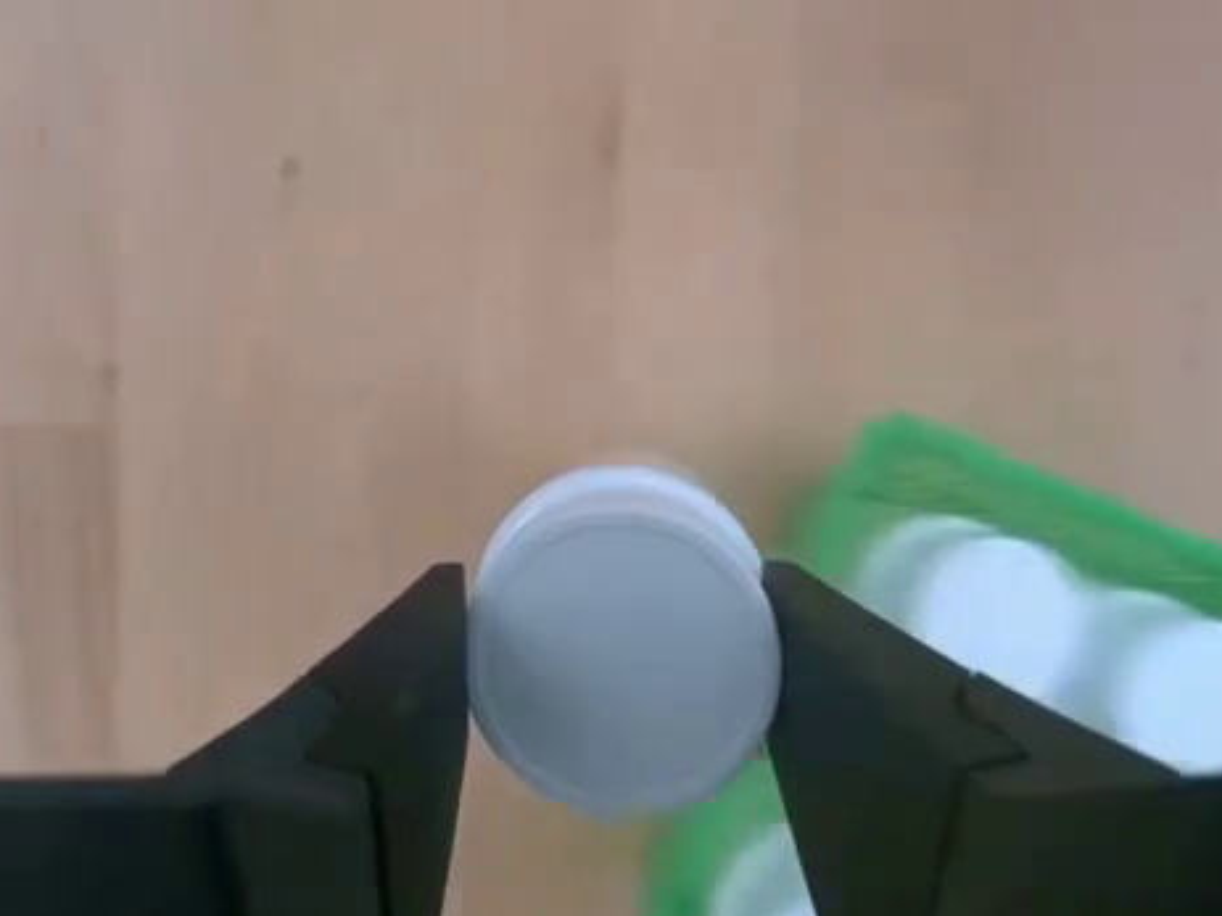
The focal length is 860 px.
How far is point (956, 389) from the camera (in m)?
0.23
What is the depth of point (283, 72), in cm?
23.1
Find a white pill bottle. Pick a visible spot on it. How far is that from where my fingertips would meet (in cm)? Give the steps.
Where the fingertips would meet: at (584, 621), depth ≈ 10.9 cm
White pill bottle: at (624, 634), depth ≈ 9.3 cm
Ahead = object depth − fingertip depth = 9.3 − 10.9 = -1.6 cm
Right of the fingertips ≈ 0.3 cm
Down from the fingertips ≈ -0.1 cm
Straight-line distance = √(ahead² + right² + down²) = √((-1.6)² + 0.3² + (-0.1)²) = 1.6 cm
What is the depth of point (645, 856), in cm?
24.2
